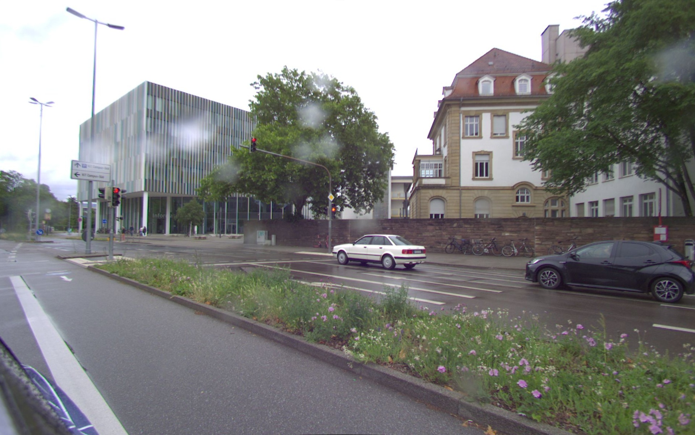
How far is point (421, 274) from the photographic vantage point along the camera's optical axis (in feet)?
45.3

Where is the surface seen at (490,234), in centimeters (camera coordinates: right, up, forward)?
(909, -110, 2209)

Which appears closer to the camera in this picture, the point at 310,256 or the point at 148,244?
the point at 310,256

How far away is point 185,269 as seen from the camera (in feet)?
36.9

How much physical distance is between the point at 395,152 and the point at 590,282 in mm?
26074

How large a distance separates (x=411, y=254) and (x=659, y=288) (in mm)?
7359

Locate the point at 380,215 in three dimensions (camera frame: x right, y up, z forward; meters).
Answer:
(6.79, 0.08, 64.38)

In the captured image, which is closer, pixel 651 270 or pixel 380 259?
pixel 651 270

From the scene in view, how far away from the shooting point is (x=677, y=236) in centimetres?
1721

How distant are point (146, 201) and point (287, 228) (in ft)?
153

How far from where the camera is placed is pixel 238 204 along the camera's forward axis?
76.7 m

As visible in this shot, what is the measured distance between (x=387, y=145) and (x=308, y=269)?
19.8m

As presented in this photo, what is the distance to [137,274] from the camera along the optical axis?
9.75m

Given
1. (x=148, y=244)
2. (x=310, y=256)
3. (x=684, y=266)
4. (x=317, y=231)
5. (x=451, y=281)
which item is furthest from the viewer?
(x=148, y=244)

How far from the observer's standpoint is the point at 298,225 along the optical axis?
3194cm

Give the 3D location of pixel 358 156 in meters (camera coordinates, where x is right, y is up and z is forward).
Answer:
(1.34, 4.78, 29.91)

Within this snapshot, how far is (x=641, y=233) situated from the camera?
1799 cm

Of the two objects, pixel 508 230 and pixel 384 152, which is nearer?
pixel 508 230

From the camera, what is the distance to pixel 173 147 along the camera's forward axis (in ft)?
234

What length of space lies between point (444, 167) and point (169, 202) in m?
60.2

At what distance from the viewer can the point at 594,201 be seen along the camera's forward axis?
32.3 m

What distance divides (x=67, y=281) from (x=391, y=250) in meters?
10.6

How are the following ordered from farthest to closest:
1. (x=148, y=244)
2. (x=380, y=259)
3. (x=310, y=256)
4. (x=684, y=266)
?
(x=148, y=244), (x=310, y=256), (x=380, y=259), (x=684, y=266)
